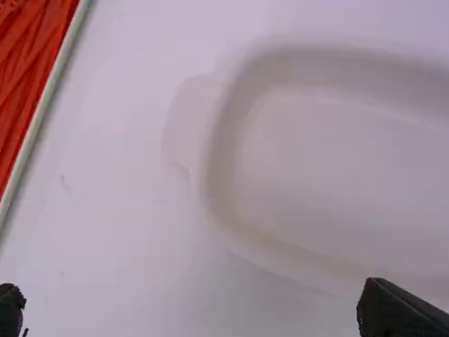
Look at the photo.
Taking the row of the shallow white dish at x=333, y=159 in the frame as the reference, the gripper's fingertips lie below it.
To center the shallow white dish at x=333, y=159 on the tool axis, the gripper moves 94 mm right and 22 mm down.
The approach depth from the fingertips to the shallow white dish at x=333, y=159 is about 146 mm.
